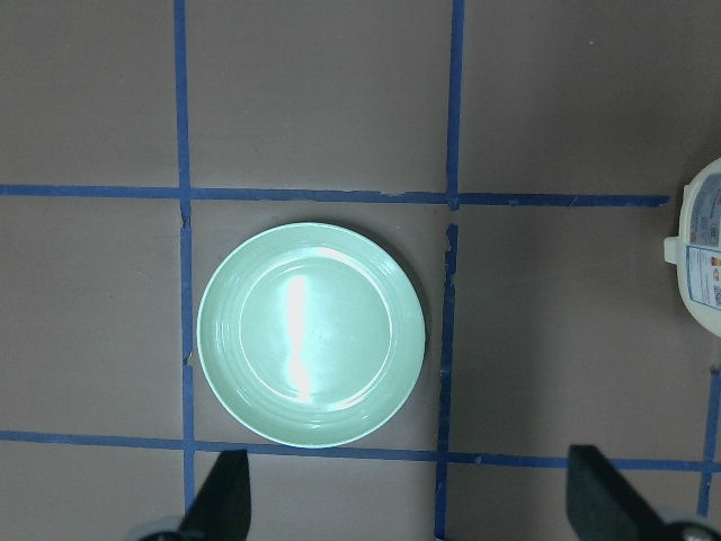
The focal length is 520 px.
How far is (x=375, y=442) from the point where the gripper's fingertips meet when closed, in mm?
353

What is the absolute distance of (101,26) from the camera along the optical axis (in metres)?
0.462

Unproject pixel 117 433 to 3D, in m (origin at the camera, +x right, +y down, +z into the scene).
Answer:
(-0.243, 0.161, 0.510)

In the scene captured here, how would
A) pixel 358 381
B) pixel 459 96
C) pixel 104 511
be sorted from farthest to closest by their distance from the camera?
pixel 104 511 → pixel 358 381 → pixel 459 96

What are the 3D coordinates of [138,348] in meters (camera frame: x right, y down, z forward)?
(-0.218, 0.076, 0.498)

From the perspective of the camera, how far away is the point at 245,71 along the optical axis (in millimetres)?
461

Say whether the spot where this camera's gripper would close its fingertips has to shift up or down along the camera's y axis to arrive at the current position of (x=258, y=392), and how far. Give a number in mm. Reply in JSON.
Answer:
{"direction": "down", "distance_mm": 57}

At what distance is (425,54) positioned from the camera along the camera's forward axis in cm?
45.0

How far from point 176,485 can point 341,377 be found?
7.95 inches

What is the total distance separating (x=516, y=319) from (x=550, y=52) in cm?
23.4

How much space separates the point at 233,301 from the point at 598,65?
37.9 cm

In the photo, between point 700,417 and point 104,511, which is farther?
point 104,511

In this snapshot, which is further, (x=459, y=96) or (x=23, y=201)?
(x=23, y=201)

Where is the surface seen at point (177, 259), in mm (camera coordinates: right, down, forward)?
(-175, -9, 485)

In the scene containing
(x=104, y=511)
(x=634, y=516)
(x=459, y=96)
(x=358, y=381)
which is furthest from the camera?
(x=104, y=511)

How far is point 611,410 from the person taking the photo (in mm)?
482

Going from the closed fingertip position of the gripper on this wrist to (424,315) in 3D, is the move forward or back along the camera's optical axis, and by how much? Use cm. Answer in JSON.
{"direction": "forward", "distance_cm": 32.0}

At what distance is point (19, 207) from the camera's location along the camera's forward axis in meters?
0.487

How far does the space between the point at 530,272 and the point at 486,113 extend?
146mm

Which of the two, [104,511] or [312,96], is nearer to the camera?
[312,96]

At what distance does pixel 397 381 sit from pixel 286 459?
0.446 feet

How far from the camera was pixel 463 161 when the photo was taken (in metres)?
0.461

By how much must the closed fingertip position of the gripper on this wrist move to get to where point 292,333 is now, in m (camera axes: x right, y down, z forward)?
(-0.080, 0.000, 0.322)

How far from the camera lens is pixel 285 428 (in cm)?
48.3

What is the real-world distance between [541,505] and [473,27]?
44.2 centimetres

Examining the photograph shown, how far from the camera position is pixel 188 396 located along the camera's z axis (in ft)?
1.644

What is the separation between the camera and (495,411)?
48.8 centimetres
